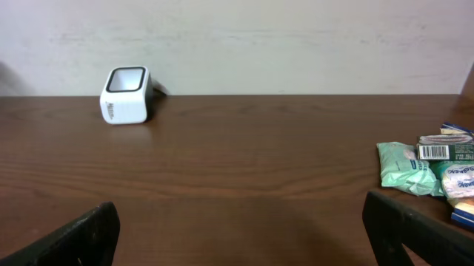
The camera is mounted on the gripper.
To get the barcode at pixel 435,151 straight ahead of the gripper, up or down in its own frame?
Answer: down
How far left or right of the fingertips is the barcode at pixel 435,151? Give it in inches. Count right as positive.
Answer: 10.7
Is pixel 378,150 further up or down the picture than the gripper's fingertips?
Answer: up
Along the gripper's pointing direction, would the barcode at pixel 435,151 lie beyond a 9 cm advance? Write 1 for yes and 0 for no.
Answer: 1
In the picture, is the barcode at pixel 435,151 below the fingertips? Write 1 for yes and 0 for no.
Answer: 0
